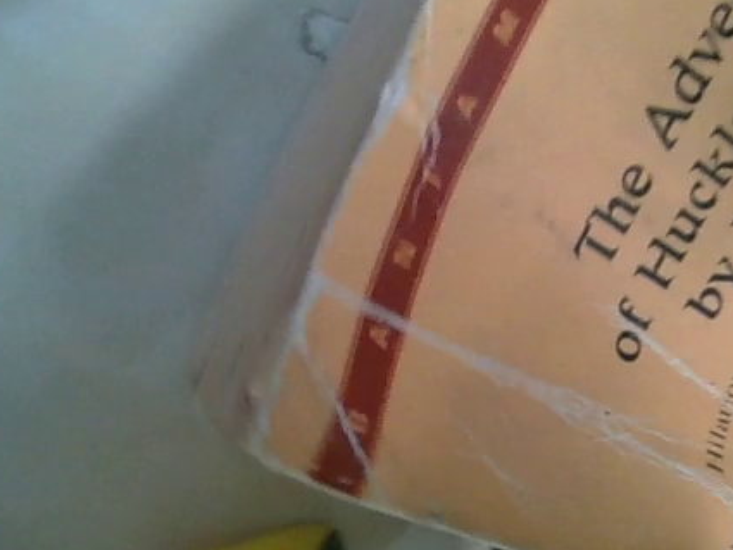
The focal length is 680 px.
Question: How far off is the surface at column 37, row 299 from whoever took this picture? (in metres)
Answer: around 0.074 metres

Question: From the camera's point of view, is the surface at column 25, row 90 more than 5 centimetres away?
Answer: yes

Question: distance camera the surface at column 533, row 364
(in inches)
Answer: around 2.7 inches

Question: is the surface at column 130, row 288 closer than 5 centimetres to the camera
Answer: no

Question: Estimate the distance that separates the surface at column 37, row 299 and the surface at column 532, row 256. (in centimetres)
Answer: around 5.2 centimetres

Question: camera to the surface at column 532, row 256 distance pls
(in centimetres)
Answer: around 6.5 centimetres

